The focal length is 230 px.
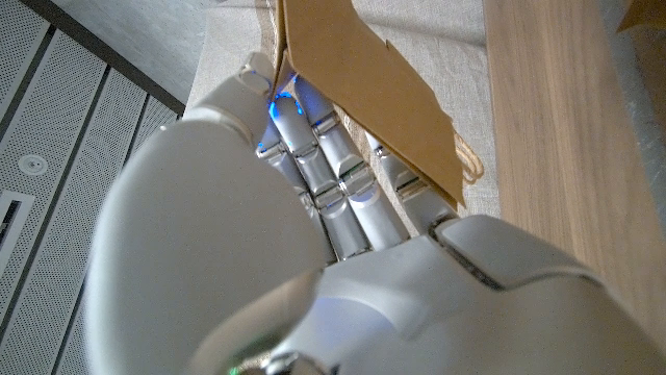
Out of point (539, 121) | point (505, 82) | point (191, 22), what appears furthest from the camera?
point (191, 22)

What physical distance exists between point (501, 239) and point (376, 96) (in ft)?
0.23

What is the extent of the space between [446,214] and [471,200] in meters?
0.42

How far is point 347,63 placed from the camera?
100 millimetres

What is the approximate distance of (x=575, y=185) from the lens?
0.25 m

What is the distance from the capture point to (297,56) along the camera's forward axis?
8.5cm

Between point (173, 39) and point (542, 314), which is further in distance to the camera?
point (173, 39)

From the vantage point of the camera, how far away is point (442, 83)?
522 millimetres

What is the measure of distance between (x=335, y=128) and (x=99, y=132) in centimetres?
147.9

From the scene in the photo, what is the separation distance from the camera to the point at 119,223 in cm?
4.6

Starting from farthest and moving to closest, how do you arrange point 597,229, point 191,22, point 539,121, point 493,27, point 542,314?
point 191,22
point 493,27
point 539,121
point 597,229
point 542,314

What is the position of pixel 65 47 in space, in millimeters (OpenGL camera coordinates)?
(-1114, 568, -982)

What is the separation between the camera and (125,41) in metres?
1.08

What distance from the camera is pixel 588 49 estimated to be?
241 mm

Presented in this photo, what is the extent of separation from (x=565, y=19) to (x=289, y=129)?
14.83 inches

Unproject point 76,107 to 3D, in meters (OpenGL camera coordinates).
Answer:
(-1.102, 0.344, -1.015)

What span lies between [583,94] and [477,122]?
0.24 meters

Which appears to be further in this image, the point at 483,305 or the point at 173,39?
the point at 173,39

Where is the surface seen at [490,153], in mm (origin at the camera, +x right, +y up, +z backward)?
(323, 72, -460)

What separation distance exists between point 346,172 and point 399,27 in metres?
0.65

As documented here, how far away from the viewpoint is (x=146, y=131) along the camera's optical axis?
50.87 inches

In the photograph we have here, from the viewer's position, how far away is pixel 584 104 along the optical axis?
0.797 ft

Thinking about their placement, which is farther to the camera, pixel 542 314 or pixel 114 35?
pixel 114 35
